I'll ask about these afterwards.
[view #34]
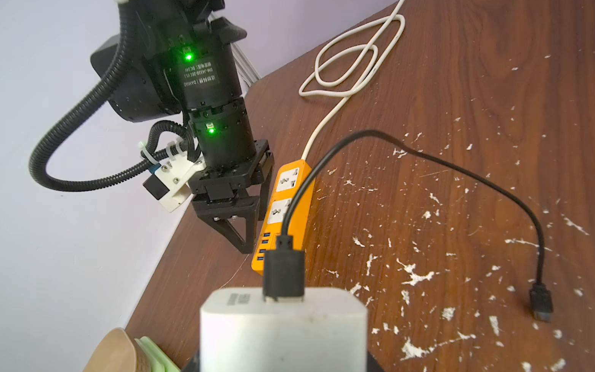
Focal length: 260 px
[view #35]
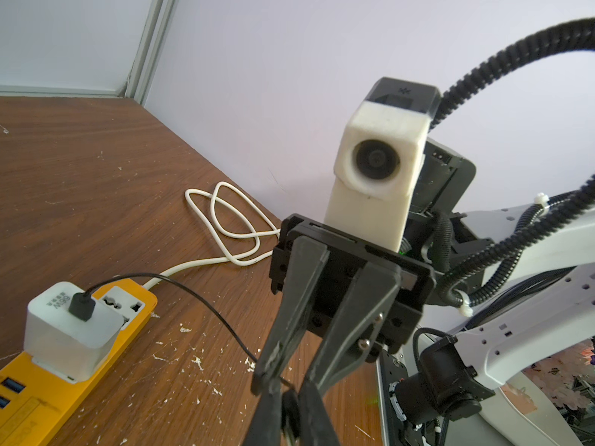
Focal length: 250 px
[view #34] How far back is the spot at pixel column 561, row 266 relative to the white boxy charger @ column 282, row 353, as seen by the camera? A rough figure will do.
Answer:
Around 124 mm.
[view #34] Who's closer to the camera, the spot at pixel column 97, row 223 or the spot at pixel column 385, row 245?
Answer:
The spot at pixel column 385, row 245.
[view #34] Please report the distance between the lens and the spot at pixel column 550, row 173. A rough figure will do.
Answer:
Around 223 mm.
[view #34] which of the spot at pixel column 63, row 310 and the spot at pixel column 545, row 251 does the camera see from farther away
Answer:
The spot at pixel column 63, row 310.
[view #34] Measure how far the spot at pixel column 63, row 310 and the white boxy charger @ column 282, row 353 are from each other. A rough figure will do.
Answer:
Around 567 mm.
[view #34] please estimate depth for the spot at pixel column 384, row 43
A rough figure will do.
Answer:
Around 472 mm.
